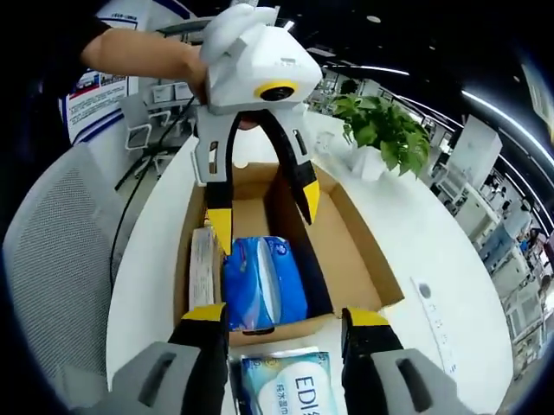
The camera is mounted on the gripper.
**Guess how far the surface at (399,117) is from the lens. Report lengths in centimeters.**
40.7 centimeters or so.

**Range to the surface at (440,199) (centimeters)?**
I'd say 237.6 centimeters.

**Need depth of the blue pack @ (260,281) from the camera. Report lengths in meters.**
Estimated at 0.200 meters.

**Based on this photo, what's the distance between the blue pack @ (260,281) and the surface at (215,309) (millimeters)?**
I'd say 106 millimeters.

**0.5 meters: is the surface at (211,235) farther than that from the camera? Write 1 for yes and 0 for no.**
0

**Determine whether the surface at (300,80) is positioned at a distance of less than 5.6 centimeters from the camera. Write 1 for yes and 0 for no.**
0

